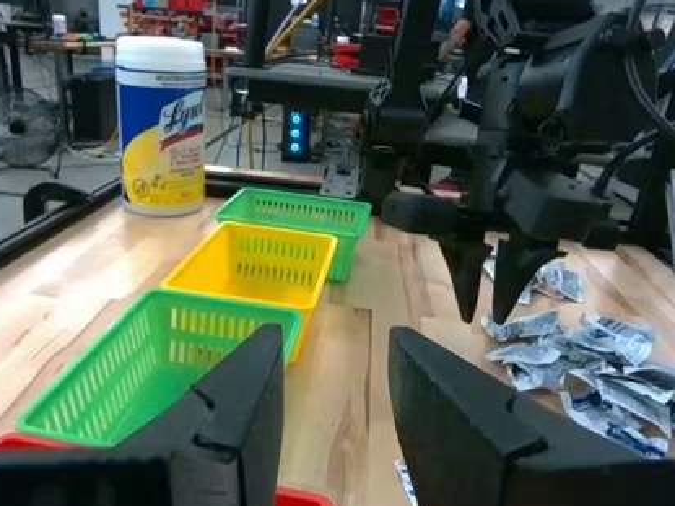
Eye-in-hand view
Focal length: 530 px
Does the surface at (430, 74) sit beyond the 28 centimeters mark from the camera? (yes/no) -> yes
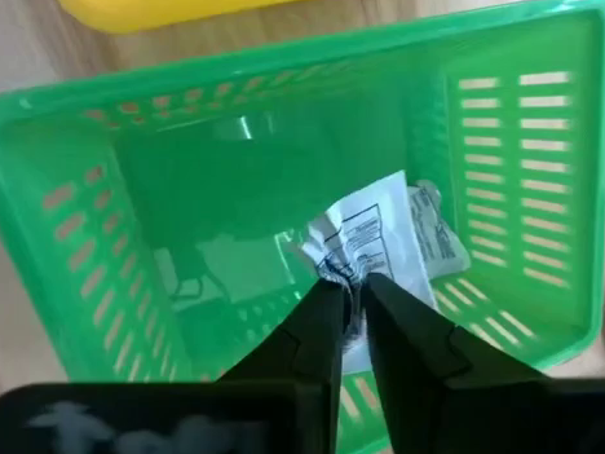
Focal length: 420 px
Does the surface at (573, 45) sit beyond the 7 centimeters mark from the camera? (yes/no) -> yes
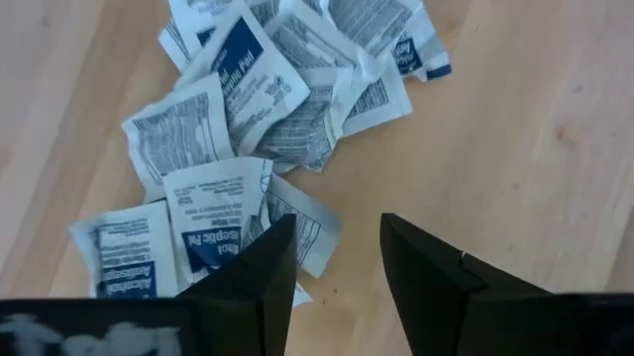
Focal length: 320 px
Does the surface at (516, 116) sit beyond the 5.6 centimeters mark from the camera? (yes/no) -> yes
